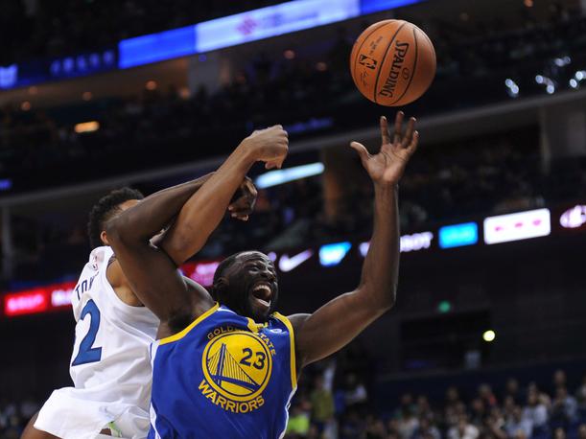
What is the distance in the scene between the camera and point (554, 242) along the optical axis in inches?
850

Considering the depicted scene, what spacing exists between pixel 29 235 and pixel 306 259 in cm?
1096

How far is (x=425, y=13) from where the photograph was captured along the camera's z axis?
28.7 m

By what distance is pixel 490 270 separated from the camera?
2412cm

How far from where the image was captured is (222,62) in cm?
3167

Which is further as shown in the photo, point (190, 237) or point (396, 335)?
point (396, 335)

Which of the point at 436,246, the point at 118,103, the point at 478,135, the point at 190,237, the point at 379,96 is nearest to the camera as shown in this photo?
the point at 190,237

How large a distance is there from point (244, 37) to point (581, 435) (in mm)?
17380

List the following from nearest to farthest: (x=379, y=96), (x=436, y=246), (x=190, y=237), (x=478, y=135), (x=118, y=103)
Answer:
(x=190, y=237) → (x=379, y=96) → (x=436, y=246) → (x=478, y=135) → (x=118, y=103)

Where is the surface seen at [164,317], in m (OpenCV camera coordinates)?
(-0.46, 0.35, 4.23)

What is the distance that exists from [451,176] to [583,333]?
408 cm

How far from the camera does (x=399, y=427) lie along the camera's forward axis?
62.4ft

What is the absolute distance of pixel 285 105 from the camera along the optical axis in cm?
2736

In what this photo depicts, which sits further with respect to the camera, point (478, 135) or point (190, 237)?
point (478, 135)

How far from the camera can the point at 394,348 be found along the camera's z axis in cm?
2494

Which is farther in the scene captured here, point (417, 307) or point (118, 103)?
point (118, 103)

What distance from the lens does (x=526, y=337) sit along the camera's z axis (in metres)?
23.4

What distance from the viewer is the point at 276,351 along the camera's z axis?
167 inches

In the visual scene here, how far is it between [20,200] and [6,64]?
4.64 m

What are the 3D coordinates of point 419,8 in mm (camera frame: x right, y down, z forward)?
(3047, -5090, 28252)

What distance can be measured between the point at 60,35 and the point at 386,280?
101 ft

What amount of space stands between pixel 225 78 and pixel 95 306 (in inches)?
1055

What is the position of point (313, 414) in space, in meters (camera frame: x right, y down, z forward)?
(0.36, 3.51, 21.09)
